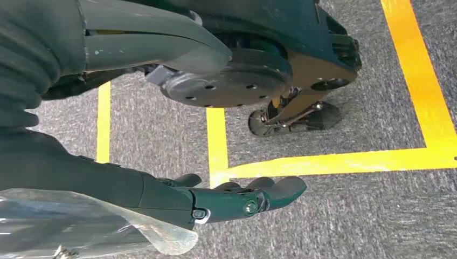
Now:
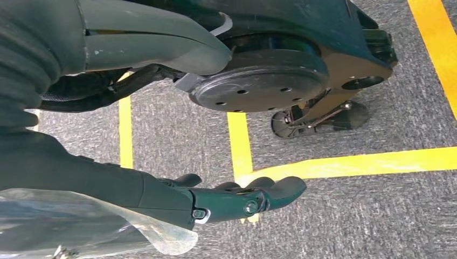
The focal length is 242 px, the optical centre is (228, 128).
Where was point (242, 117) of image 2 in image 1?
[221, 115]
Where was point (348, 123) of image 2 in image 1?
[321, 124]
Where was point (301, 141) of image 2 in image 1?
[276, 140]
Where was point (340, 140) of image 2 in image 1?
[313, 139]
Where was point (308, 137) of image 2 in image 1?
[283, 136]
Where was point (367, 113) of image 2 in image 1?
[340, 114]
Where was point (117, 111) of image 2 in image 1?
[96, 105]
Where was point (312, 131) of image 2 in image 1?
[287, 130]
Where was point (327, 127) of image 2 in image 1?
[302, 127]
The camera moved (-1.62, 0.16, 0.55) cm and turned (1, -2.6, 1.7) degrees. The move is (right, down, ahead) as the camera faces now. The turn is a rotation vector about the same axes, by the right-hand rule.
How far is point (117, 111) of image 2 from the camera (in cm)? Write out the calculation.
Match in image 1: (96, 105)
Lens distortion: small
Without the rotation = (96, 105) rotated by (-1, 2.6, -1.7) degrees = (110, 113)
Disparity in x = 110 - 117 = -7 px, too small to triangulate
Depth ≈ 40.2 cm
